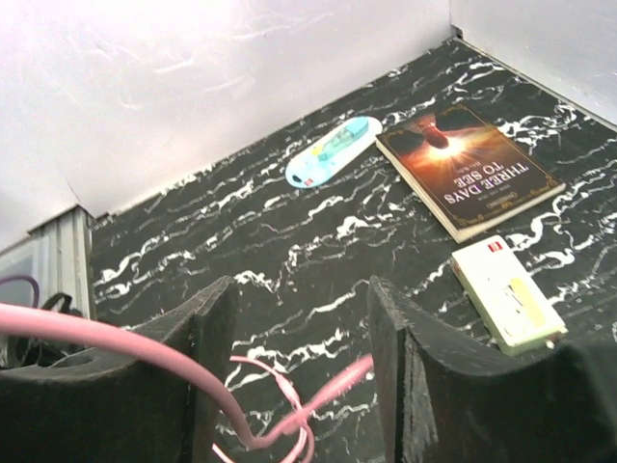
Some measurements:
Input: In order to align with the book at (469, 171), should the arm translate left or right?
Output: From what I can see, right.
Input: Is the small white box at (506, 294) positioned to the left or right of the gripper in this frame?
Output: I'm going with right.
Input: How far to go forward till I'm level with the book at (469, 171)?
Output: About 0.317 metres along the axis.
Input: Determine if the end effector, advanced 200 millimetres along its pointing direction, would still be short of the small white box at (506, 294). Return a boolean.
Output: false
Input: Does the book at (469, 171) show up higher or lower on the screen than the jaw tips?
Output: The book at (469, 171) is higher in the picture.
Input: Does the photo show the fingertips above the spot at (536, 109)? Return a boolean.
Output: False.
